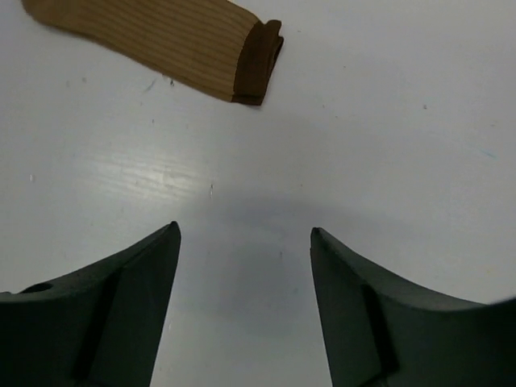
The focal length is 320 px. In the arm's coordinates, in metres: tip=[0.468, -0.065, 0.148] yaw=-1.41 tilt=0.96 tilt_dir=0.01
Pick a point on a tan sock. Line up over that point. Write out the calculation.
Tan sock: at (210, 44)
Where the gripper would land: (219, 225)
Gap right in the image ≈ -0.013 m
Gap up in the image ≈ 0.150 m
Image right, in the arm's axes = (cos(yaw), sin(yaw)) = (cos(-1.41), sin(-1.41)) = (0.160, -0.987)
Image up, in the arm's axes = (-sin(yaw), cos(yaw)) = (0.987, 0.160)
Move = gap right × image right + gap up × image up = -0.013 × (0.160, -0.987) + 0.150 × (0.987, 0.160) = (0.146, 0.037) m
New position = tip + move = (0.468, -0.065) + (0.146, 0.037) = (0.614, -0.028) m
Length of the move = √(0.146² + 0.037²) = 0.151 m
Lined up to begin with (within 0.02 m)? 0.151 ≥ 0.02, so no
